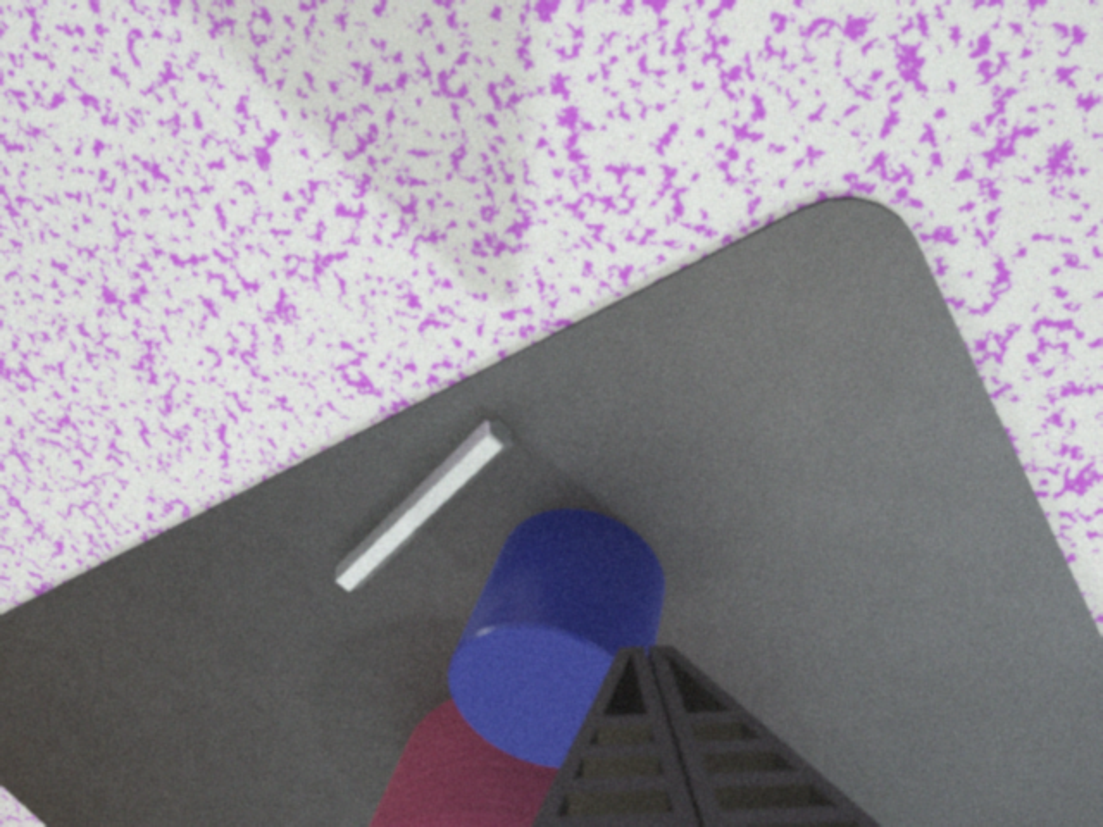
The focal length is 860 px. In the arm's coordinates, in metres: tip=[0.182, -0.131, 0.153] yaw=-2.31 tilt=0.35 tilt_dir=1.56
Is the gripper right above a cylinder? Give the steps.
Cylinder: pixel (554, 629)
Spot straight below the gripper: (690, 450)
Gap right in the image ≈ -0.023 m
Gap up in the image ≈ -0.021 m
Image right, in the arm's axes = (cos(yaw), sin(yaw)) = (cos(-2.31), sin(-2.31)) = (-0.674, -0.739)
Image up, in the arm's axes = (-sin(yaw), cos(yaw)) = (0.739, -0.674)
Move = gap right · image right + gap up · image up = -0.023 · (-0.674, -0.739) + (-0.021) · (0.739, -0.674) = (0.000, 0.031) m
Target = tip + move = (0.182, -0.131) + (0.000, 0.031) = (0.182, -0.100) m
Distance to move = √(0.000² + 0.031²) = 0.031 m
Lined up (within 0.02 m)? 0.031 ≥ 0.02, so no
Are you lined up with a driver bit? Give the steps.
Driver bit: pixel (426, 503)
Spot straight below the gripper: (690, 450)
Gap right in the image ≈ -0.066 m
Gap up in the image ≈ -0.020 m
Image right, in the arm's axes = (cos(yaw), sin(yaw)) = (cos(-2.31), sin(-2.31)) = (-0.674, -0.739)
Image up, in the arm's axes = (-sin(yaw), cos(yaw)) = (0.739, -0.674)
Move = gap right · image right + gap up · image up = -0.066 · (-0.674, -0.739) + (-0.020) · (0.739, -0.674) = (0.030, 0.062) m
Target = tip + move = (0.182, -0.131) + (0.030, 0.062) = (0.212, -0.069) m
Distance to move = √(0.030² + 0.062²) = 0.069 m
Lined up (within 0.02 m)? 0.069 ≥ 0.02, so no
